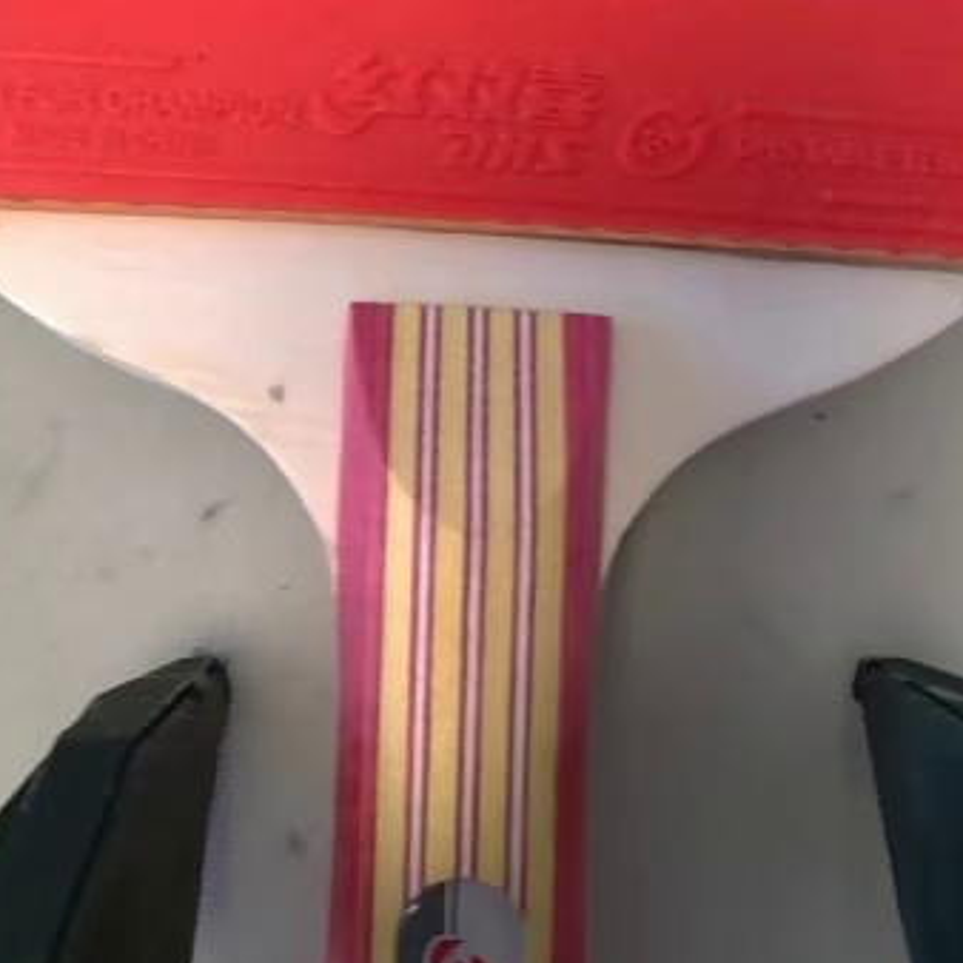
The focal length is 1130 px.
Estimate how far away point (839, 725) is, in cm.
11.1
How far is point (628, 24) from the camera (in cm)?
9.6
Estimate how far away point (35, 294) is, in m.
0.097
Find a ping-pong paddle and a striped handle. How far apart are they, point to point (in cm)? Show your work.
Ping-pong paddle: at (896, 121), depth: about 9.8 cm
Striped handle: at (477, 405), depth: about 10.0 cm
Gap across the image: about 4.5 cm
Depth gap = 10.0 - 9.8 = 0.2 cm
Straight-line distance = sqrt(gap across the image^2 + depth gap^2) = sqrt(4.5^2 + 0.2^2) = 4.5 cm
